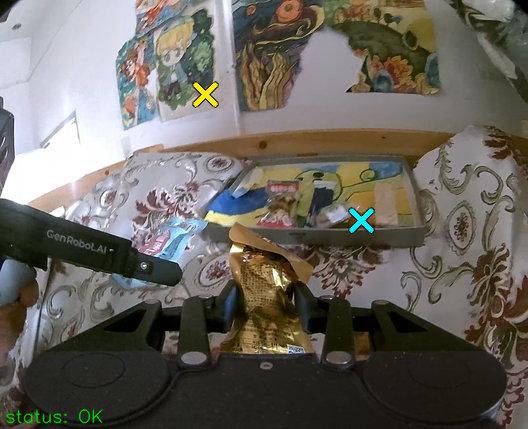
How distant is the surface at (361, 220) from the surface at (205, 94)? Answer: Roughly 59.2cm.
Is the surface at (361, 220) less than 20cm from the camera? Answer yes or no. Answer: no
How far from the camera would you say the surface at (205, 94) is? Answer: I'd say 64.2cm.
